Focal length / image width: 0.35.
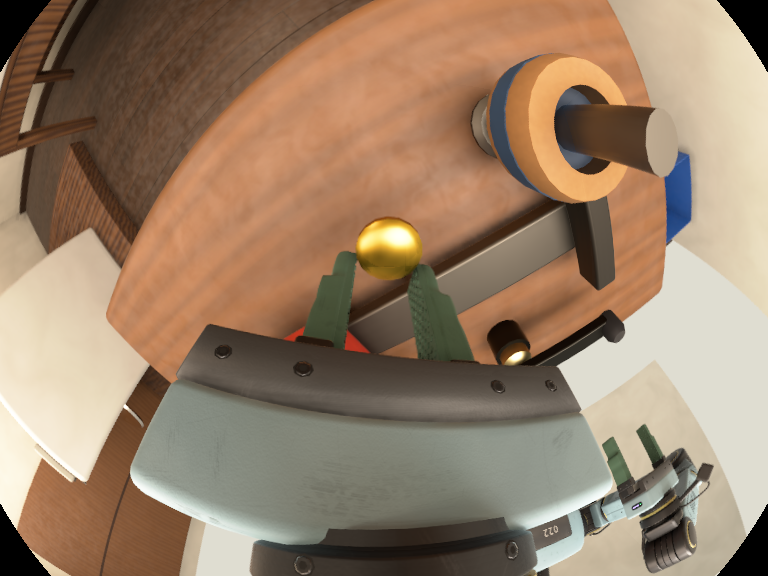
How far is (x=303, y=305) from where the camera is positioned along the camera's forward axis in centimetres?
31.4

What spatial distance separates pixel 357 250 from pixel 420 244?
0.109 feet

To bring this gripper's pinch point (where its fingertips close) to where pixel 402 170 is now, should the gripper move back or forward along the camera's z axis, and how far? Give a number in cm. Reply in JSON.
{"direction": "forward", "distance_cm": 8.1}

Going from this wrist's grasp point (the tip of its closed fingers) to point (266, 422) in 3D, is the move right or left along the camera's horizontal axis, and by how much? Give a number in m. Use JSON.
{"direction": "left", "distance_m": 0.022}

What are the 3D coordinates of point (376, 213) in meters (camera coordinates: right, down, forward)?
(-0.007, -0.074, 0.257)

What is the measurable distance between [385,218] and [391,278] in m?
0.034

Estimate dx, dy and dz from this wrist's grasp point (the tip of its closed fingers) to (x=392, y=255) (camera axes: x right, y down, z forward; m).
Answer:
(0.005, -0.008, -0.014)

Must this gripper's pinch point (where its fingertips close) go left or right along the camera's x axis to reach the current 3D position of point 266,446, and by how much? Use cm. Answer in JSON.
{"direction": "left", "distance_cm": 2.1}

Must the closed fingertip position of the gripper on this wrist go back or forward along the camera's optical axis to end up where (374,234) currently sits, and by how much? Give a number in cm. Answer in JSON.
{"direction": "back", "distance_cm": 2.1}

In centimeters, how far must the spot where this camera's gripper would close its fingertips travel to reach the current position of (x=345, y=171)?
13.5

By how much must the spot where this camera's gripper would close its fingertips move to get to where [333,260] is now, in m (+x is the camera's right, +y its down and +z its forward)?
(-0.054, -0.021, 0.130)

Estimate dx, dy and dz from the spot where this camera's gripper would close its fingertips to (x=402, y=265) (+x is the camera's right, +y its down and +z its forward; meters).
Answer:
(0.010, -0.003, -0.011)

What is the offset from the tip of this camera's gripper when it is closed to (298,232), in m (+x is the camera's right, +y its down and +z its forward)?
(-0.089, -0.049, 0.112)

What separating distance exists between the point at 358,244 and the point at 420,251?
0.108ft

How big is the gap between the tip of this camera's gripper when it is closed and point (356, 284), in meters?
0.151

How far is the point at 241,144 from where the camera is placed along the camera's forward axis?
210mm

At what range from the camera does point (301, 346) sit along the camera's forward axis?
63mm

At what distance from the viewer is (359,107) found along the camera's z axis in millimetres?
201

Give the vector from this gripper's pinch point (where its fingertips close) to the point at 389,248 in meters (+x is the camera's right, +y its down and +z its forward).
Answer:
(0.003, -0.012, -0.017)

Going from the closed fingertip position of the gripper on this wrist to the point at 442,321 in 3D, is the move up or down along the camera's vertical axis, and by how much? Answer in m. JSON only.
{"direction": "down", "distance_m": 0.022}
